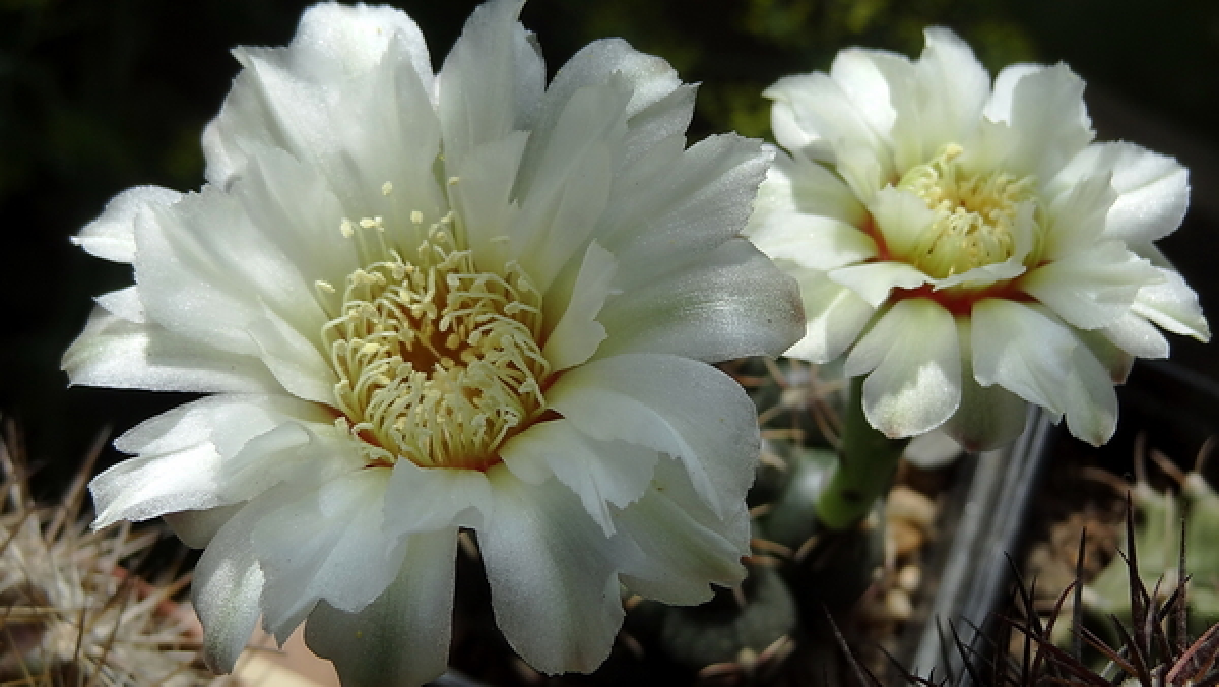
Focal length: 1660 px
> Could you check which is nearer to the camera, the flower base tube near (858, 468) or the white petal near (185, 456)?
In the depth comparison of the flower base tube near (858, 468) and the white petal near (185, 456), the closer one is the white petal.
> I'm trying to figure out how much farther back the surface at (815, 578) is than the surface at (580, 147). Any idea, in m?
Measured from the camera, the surface at (815, 578) sits behind the surface at (580, 147) by 0.04 m.
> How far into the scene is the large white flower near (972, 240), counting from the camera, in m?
The estimated depth of the large white flower near (972, 240) from the camera is 0.15 m.
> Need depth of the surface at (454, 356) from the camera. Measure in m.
In camera coordinates, the surface at (454, 356) has a depth of 0.16 m.
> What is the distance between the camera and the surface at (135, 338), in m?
Looking through the camera, the surface at (135, 338) is about 0.14 m away.
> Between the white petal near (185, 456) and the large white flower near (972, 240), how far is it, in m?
The estimated distance from the white petal near (185, 456) to the large white flower near (972, 240) is 0.07 m.
